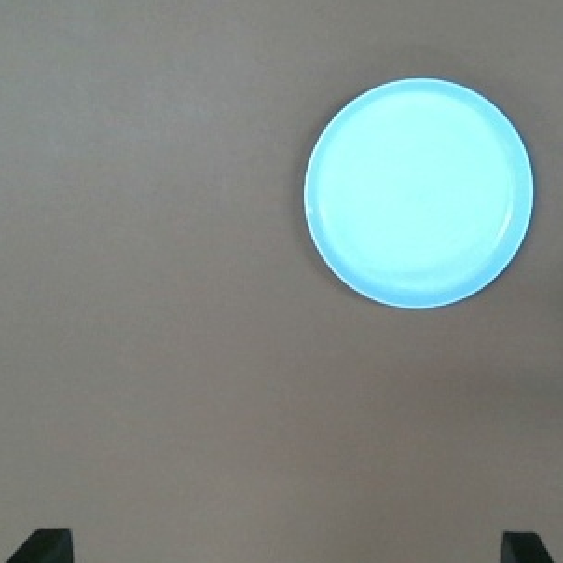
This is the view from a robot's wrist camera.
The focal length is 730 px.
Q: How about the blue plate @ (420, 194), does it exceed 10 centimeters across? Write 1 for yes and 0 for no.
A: 1
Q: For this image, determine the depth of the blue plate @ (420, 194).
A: approx. 0.601 meters
